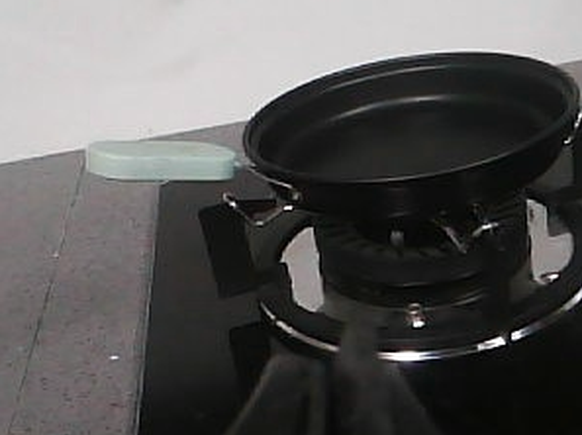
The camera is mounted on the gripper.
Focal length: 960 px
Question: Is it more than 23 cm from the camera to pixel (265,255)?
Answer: Yes.

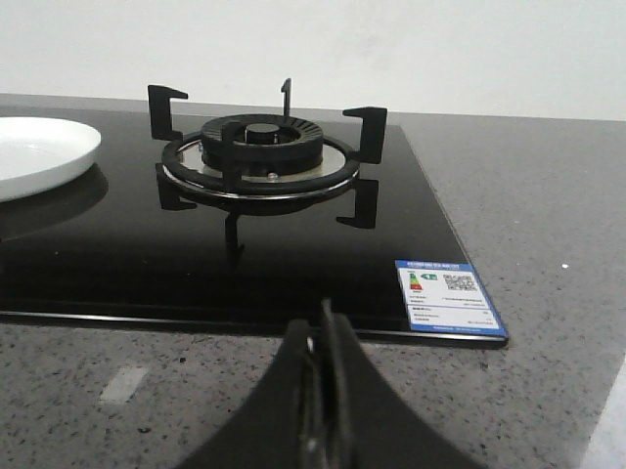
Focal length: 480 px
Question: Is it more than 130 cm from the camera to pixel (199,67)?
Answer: No.

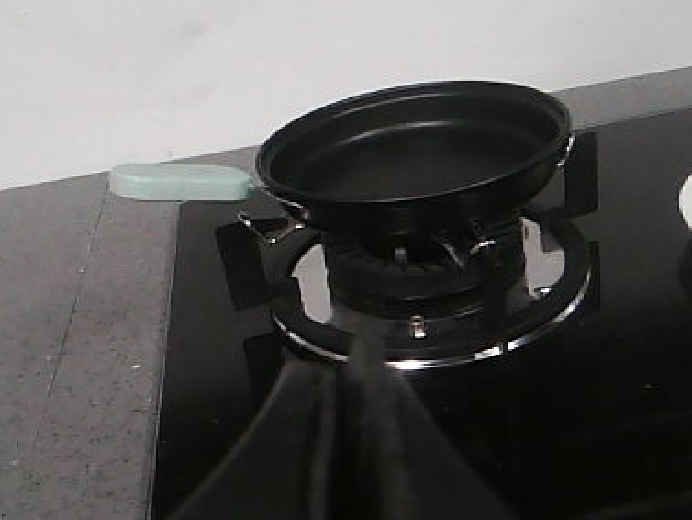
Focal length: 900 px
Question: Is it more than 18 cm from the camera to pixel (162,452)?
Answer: Yes.

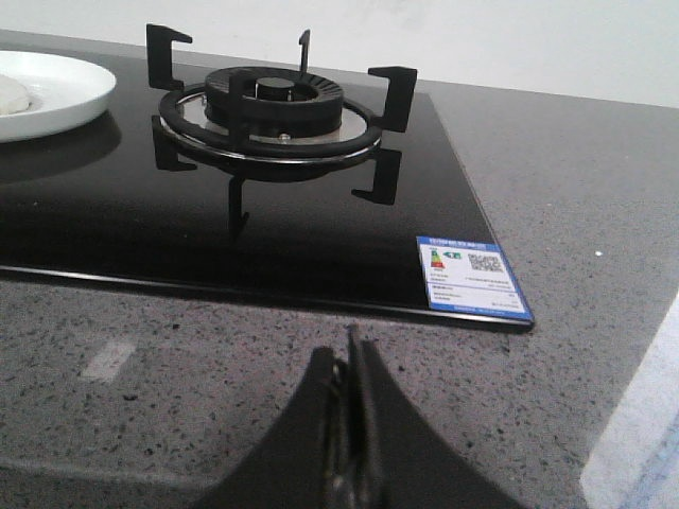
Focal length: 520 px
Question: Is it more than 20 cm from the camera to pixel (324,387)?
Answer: No.

